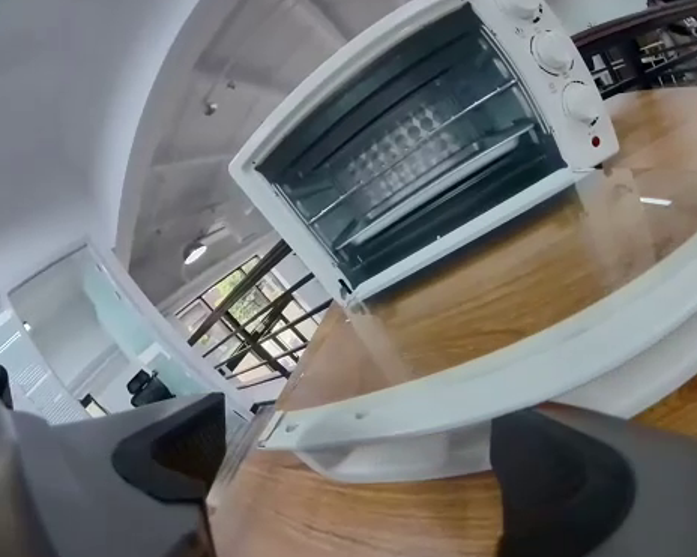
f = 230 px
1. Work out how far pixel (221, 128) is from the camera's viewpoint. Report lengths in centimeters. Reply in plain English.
Pixel (221, 128) sits 325.8 cm from the camera.
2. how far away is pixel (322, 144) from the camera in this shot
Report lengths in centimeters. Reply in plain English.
In this image, the depth of pixel (322, 144) is roughly 31.0 cm.
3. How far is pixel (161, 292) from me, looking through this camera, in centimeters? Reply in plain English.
Looking through the camera, pixel (161, 292) is about 401.5 cm away.
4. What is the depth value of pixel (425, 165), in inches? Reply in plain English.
The distance from the camera to pixel (425, 165) is 16.5 in.
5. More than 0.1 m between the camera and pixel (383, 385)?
Yes
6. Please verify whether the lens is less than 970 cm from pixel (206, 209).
Yes
